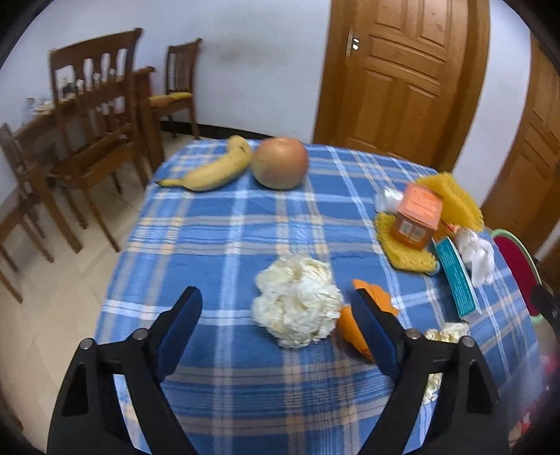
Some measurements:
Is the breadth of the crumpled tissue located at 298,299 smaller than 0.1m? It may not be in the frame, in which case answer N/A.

Yes.

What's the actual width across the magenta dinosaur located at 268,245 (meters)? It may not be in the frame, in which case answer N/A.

N/A

